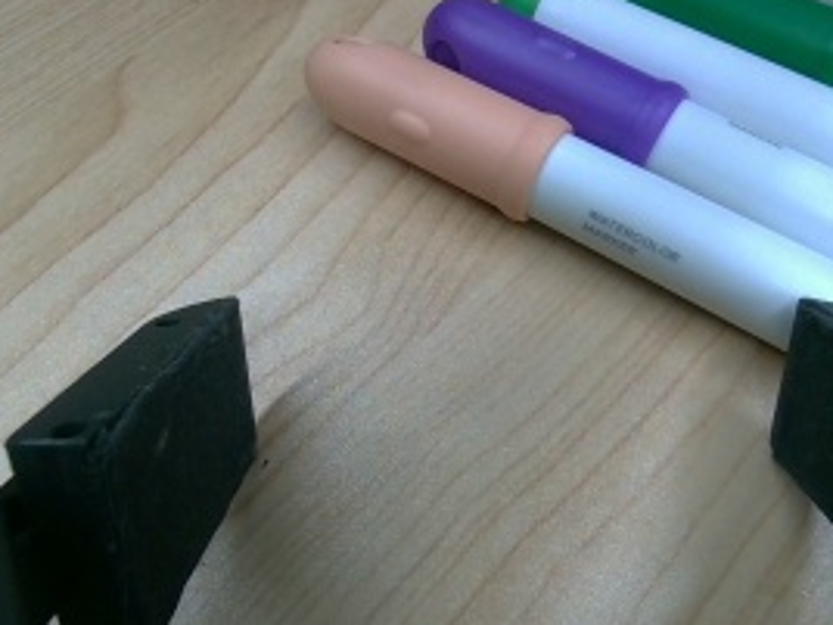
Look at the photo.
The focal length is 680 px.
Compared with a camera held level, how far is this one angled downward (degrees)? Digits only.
62
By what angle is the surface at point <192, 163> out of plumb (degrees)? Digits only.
90
